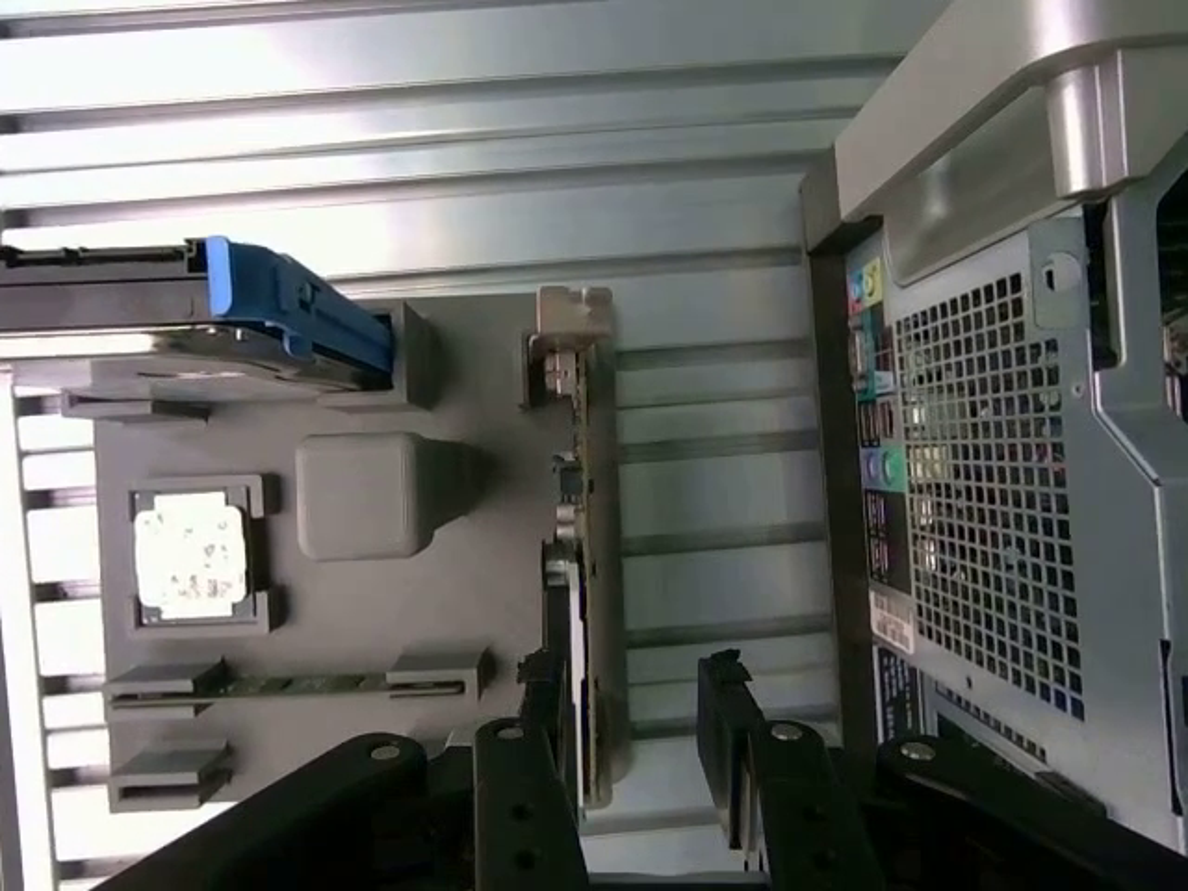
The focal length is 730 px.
(1) The grey-and-black tower computer case seen at (x=995, y=214) would end up on which side, right or left, if the picture were turned through 360°?
Solution: Right.
(2) Would it be wrong to say the grey holder block seen at (x=171, y=778) is in the left half of the picture?
Solution: No.
